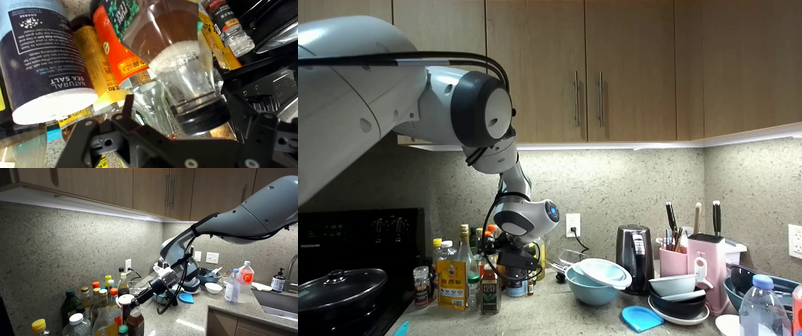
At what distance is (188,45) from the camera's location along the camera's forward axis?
0.140m

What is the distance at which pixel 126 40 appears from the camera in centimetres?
16.8

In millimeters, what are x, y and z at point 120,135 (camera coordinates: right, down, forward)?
(-19, 33, 111)

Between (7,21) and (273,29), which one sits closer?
(7,21)

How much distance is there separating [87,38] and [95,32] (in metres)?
0.016

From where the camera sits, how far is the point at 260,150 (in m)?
0.078

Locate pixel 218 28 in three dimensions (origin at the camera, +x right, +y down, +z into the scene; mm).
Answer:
(144, -118, 359)

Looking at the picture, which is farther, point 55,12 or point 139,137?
point 55,12

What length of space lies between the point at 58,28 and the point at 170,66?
0.462ft

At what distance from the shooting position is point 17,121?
0.178 meters

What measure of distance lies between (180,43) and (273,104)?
514mm

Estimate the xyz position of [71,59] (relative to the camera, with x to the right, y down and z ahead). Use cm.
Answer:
(-8.8, -2.8, 19.0)

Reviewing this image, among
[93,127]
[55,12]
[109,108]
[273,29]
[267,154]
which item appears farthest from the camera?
[273,29]

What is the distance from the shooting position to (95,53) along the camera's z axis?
0.835ft

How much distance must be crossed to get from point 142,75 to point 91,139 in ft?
0.595

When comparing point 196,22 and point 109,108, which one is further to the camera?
point 109,108

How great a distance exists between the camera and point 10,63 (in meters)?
0.174

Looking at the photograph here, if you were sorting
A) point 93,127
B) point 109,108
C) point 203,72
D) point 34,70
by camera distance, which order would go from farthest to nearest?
point 109,108 → point 34,70 → point 203,72 → point 93,127

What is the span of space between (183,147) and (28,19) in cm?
20.1

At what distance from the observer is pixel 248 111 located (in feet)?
0.418

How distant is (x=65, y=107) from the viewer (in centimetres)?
19.7

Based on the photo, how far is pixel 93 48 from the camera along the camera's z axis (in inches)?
10.07

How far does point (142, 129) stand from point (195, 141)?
3.0cm
